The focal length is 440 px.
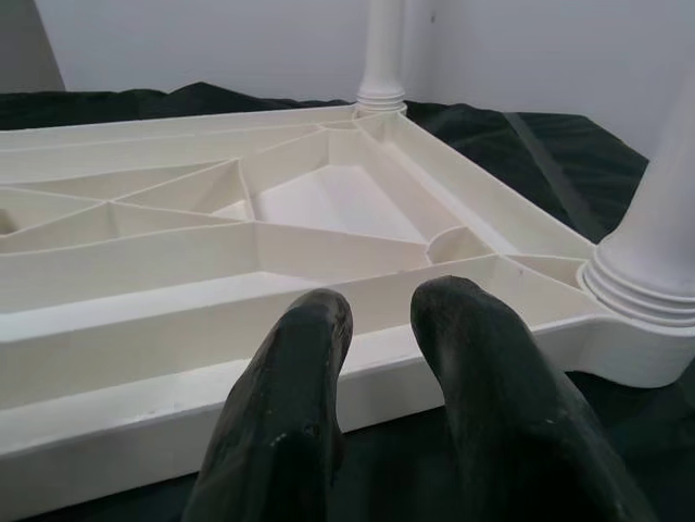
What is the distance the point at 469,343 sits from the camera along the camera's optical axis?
2.87 inches

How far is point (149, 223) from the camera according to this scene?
0.238m

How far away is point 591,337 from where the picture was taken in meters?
0.170

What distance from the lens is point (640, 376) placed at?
171 mm

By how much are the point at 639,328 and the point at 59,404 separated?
0.214 meters

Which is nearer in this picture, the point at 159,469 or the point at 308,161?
the point at 159,469

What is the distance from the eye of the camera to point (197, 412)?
0.126m

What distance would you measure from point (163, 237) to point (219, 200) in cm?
8.8

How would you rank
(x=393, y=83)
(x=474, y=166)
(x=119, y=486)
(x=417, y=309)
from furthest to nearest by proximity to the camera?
(x=393, y=83) > (x=474, y=166) > (x=119, y=486) > (x=417, y=309)

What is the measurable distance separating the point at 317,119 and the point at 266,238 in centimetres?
19.0

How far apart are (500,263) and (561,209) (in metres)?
0.143

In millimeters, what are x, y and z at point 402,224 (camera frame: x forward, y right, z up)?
(290, 38, 22)

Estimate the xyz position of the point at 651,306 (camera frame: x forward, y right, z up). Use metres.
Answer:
(0.164, 0.116, -0.018)

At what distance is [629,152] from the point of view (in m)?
0.432

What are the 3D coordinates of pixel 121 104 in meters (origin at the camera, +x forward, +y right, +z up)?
(0.497, -0.255, 0.175)

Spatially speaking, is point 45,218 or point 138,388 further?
point 45,218

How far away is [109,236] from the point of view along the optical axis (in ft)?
0.775

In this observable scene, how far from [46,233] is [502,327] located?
23.1 cm

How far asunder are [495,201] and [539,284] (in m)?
0.083

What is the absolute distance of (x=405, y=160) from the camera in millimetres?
344

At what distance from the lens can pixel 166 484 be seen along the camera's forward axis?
5.53 inches

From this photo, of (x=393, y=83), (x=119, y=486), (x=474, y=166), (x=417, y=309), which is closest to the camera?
(x=417, y=309)
